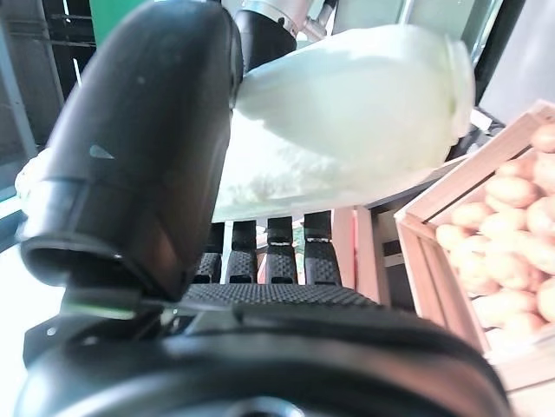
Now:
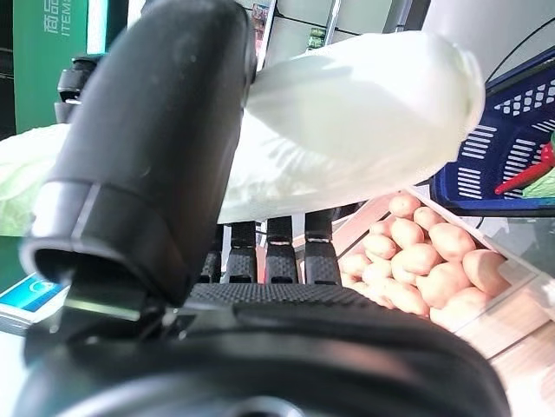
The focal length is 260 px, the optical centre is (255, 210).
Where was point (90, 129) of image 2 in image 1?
moved
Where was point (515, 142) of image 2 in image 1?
out of view
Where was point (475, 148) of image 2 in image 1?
out of view
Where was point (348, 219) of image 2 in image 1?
[465, 159]
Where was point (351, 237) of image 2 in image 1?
[468, 182]
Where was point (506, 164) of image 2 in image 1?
out of view
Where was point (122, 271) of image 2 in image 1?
on the gripper
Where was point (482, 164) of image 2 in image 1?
out of view
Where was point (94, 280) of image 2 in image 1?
on the gripper
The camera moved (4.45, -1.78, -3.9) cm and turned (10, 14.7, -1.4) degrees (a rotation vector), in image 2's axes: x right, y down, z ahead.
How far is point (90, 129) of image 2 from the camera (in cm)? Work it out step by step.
Match in image 1: it moved, so can't triangulate
Estimated depth ≈ 5.6 cm
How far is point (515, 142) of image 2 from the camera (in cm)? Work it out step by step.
Match in image 1: out of view, so can't triangulate
Estimated depth ≈ 66.7 cm
